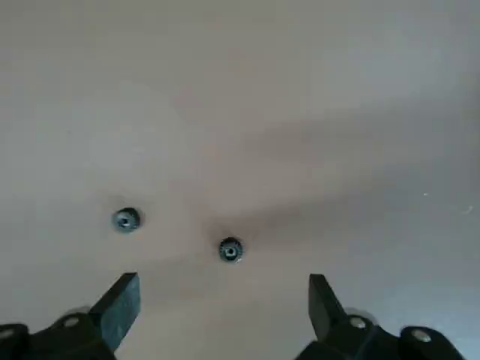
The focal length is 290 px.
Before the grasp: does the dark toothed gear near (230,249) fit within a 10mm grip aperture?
no
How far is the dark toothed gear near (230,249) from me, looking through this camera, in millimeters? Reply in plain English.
The dark toothed gear near (230,249) is at a depth of 263mm.
